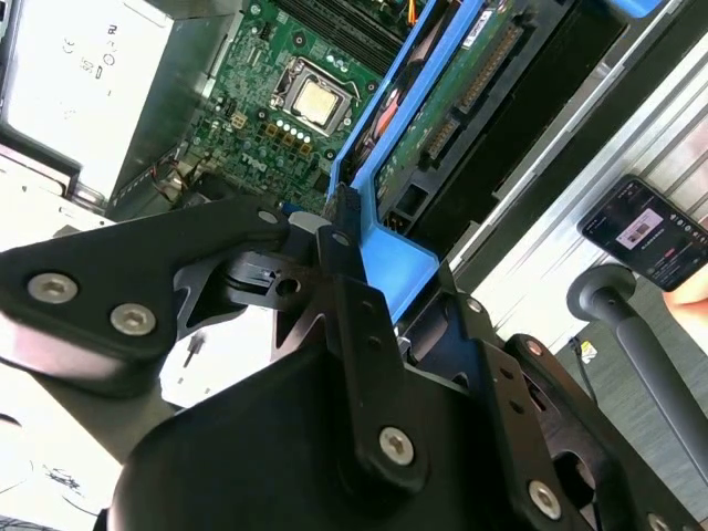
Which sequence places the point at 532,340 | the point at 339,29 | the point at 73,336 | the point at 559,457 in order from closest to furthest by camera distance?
the point at 73,336, the point at 559,457, the point at 532,340, the point at 339,29

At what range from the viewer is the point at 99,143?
28.6 centimetres

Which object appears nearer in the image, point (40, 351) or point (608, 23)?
point (40, 351)

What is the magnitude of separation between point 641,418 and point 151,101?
229.7cm

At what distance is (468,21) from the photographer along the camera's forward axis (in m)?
0.134

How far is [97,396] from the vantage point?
64 millimetres

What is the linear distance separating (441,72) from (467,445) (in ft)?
0.357

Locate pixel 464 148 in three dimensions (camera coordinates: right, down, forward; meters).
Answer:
(0.031, -0.031, 0.120)

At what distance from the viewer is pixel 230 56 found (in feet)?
1.275

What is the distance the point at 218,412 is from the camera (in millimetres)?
63

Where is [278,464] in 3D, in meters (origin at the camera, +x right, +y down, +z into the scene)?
(-0.010, 0.028, 0.060)

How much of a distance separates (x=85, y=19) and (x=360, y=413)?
0.289 metres

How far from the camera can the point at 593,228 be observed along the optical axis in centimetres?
47.6

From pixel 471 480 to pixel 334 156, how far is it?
15.39 inches

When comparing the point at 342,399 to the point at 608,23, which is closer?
the point at 342,399

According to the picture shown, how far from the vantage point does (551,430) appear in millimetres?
101

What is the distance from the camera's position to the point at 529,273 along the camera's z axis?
521mm

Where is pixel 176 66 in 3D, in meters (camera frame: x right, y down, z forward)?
(-0.121, -0.134, 0.297)

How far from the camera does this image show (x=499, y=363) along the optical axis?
0.314 feet

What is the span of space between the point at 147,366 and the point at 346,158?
17.7cm

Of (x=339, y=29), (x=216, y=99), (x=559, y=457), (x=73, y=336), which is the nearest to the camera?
(x=73, y=336)

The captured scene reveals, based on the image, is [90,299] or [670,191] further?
[670,191]
